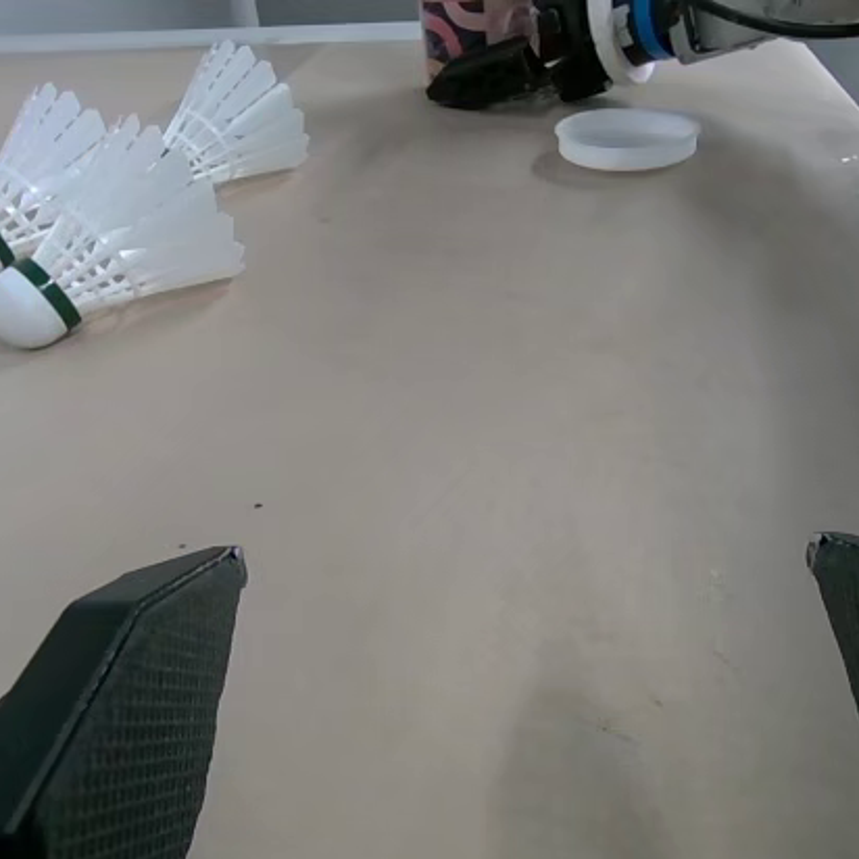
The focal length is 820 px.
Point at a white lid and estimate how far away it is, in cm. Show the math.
Position in the image: (611, 136)
Edge pixels: (559, 139), (695, 139)
Span in pixels = 695 - 559 = 136 px
True span ≈ 6.3 cm
Distance from the camera = focal length * true span / span in pixels = 820 * 6.3 / 136 = 38.0 cm
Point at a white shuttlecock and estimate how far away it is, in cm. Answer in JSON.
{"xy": [9, 213], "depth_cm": 29.8}
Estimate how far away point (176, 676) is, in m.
0.080
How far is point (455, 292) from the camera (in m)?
0.285
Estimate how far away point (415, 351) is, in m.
0.255
